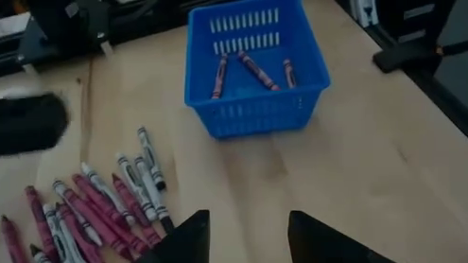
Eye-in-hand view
As seen by the hand camera, should the hand move up or down to line up on the blue basket located at <261, 27>?

up

Can you confirm the jaws are lined up with the silvery-grey crayon located at <132, 181> to within 5cm?

nope

Quick one: lateral offset from the jaws to the blue basket located at <261, 27>? Measure in centimetres.

3cm right

Along the viewing direction, how far away is the silvery-grey crayon located at <132, 181>? Measure in centimetres.

27cm

